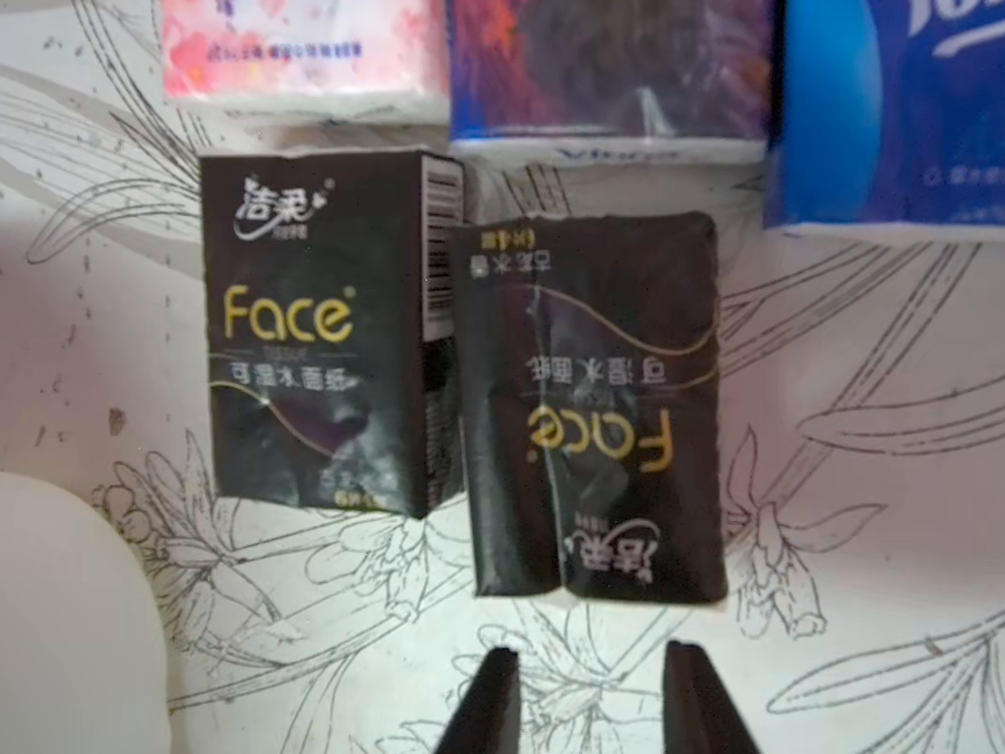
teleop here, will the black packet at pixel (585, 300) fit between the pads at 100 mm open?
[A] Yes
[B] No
[A] Yes
